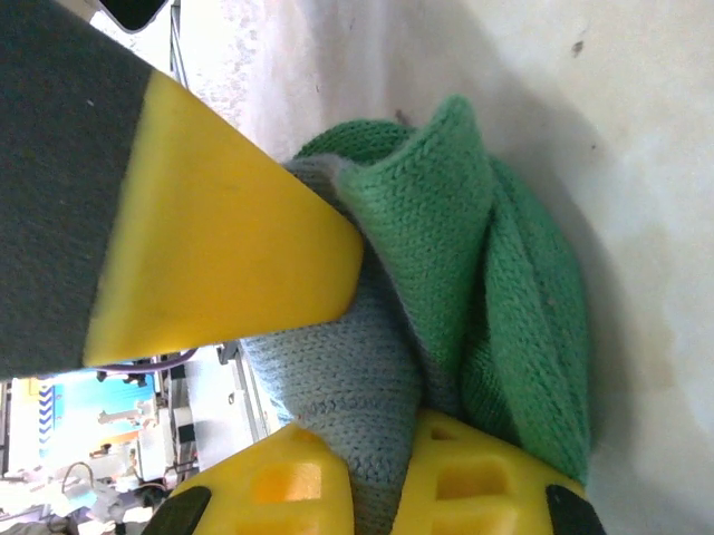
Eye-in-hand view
**Question:** How far away from the viewer does the spot at (470, 487) sit in cm?
**Answer:** Looking through the camera, the spot at (470, 487) is about 6.7 centimetres away.

**Question:** Is the camera more than 10 centimetres away from the spot at (454, 214)?
**Answer:** Nope.

**Question:** between the spot at (374, 31) and the spot at (308, 101) which is further from camera
**Answer:** Comparing the spot at (374, 31) with the spot at (308, 101), the object at greater depth is the spot at (308, 101).

**Question:** Give me the range from the camera to the spot at (403, 76). (Unit: cm)
**Answer:** From the lens, the spot at (403, 76) is about 10.8 centimetres away.

**Question:** Looking at this photo, what's the depth of the spot at (623, 434) in cm?
**Answer:** In camera coordinates, the spot at (623, 434) has a depth of 6.6 centimetres.

**Question:** What depth would a depth sensor at the camera report for the spot at (683, 95) in cm?
**Answer:** Seen from the camera, the spot at (683, 95) lies at a depth of 5.5 centimetres.

